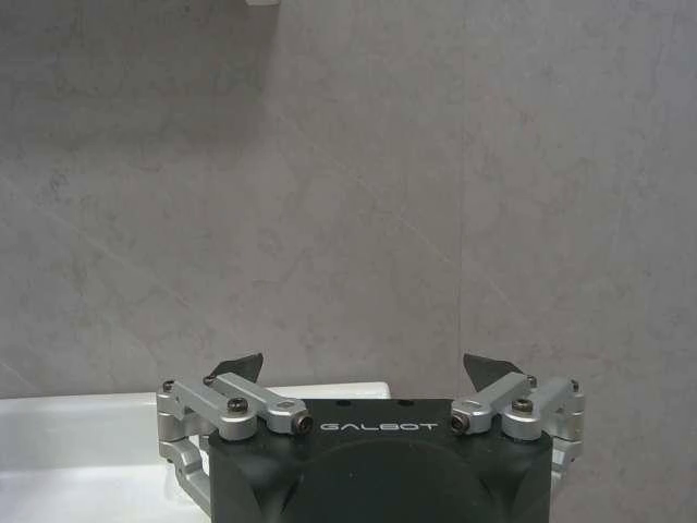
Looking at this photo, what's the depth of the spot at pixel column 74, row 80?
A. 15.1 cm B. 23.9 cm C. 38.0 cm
C
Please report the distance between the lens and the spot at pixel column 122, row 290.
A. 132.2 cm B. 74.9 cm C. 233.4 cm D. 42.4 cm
D
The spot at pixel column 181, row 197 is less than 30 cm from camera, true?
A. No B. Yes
A
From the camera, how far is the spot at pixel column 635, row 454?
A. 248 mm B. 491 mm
B
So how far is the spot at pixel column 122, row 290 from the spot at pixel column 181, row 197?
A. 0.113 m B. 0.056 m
A
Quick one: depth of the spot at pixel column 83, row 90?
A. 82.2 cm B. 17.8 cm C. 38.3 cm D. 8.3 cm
C
